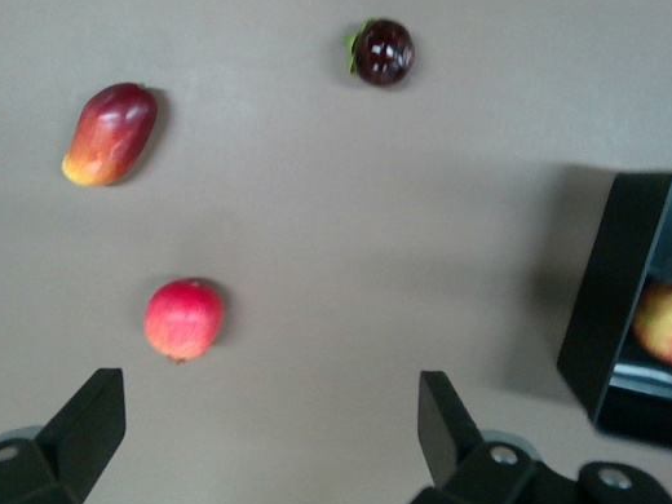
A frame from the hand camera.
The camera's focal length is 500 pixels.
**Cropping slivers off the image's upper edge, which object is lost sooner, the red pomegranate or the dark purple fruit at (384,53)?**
the dark purple fruit

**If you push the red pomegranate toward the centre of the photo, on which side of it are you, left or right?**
left

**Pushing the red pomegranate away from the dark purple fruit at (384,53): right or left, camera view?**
left

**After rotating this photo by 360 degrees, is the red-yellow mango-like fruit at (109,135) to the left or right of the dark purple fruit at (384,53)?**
left

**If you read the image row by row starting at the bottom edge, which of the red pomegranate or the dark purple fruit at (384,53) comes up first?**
the red pomegranate

